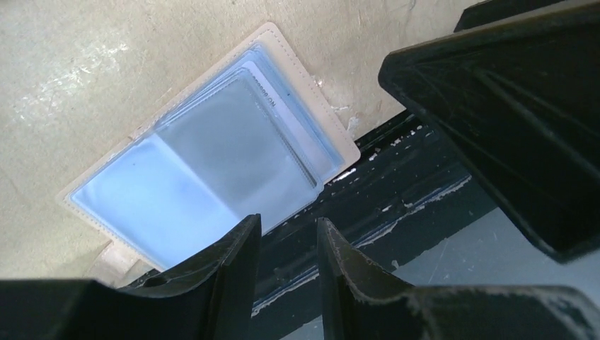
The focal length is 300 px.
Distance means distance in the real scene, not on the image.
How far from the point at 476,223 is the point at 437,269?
0.06 metres

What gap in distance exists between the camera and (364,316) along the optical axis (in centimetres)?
4.6

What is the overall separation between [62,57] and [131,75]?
0.099 ft

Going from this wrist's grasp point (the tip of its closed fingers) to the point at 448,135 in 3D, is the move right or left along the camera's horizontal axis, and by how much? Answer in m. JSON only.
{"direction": "right", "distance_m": 0.056}

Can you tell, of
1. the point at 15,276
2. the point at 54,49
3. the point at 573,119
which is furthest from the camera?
the point at 15,276

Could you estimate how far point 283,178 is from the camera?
0.19 meters

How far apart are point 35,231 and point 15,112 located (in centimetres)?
7.3

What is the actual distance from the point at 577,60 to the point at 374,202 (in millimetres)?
169

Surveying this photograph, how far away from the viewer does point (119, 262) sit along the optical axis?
204mm

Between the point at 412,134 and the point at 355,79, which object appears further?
the point at 412,134

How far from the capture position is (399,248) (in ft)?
0.84

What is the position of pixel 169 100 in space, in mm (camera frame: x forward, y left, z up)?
(168, 75, 40)

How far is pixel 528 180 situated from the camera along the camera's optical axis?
0.09m

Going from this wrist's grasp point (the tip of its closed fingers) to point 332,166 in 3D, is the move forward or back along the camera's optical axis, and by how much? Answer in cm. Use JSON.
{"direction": "forward", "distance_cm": 5.5}

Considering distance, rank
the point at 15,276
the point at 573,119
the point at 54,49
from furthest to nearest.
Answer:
the point at 15,276 > the point at 54,49 > the point at 573,119

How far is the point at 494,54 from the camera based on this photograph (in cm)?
8.3

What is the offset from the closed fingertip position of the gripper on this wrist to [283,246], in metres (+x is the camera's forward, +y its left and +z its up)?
(0.081, 0.008, -0.032)

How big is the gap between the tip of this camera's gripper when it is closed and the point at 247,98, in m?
0.07

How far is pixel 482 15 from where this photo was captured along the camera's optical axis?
0.436 feet

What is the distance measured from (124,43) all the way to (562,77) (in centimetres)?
17.7

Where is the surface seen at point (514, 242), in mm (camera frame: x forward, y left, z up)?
(293, -204, -68)

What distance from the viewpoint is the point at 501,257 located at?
0.30 m

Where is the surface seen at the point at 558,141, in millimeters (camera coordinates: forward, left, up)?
(80, -67, 8)

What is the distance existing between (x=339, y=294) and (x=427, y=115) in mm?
69

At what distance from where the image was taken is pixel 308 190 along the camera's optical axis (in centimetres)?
20.2

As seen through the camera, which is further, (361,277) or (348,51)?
(348,51)

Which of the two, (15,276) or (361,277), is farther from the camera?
(15,276)
